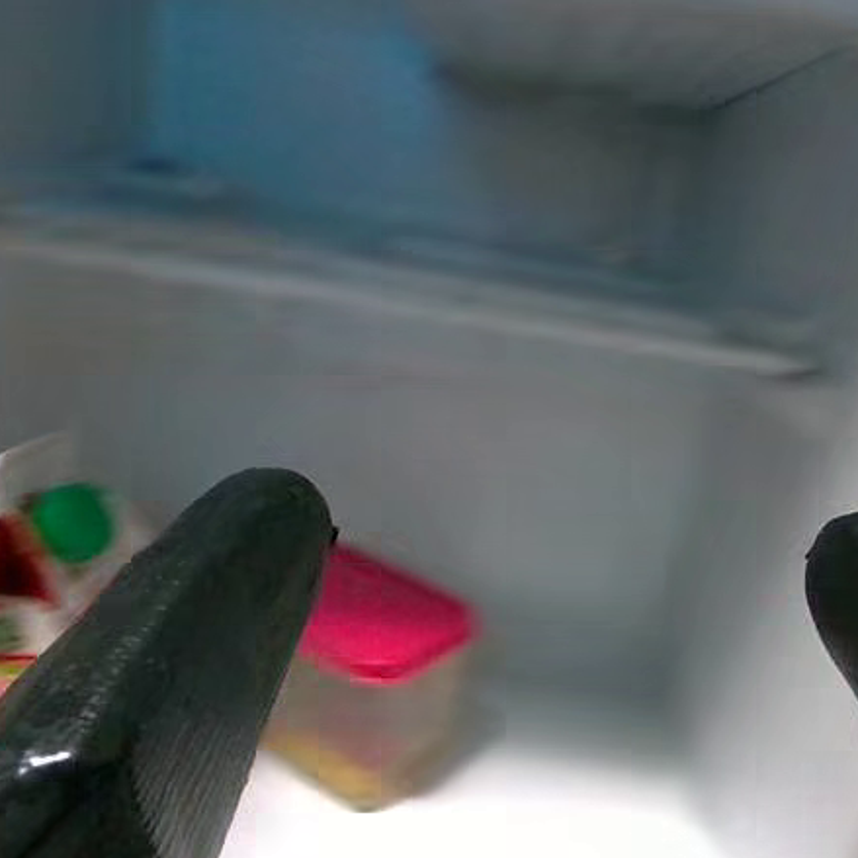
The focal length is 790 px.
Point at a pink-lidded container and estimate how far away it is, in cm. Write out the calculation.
Pixel: (370, 704)
Opposite edges: (338, 797), (418, 579)
Size in the image = √((418 - 338)² + (797 - 579)²) = 232 px
True size ≈ 8.6 cm
Distance from the camera = focal length × true size / size in the image = 790 × 8.6 / 232 = 29.3 cm
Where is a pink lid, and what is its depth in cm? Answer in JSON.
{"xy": [378, 626], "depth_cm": 29.1}
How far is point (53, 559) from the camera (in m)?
0.265
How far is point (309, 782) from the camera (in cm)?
29.4
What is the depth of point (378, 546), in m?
0.380
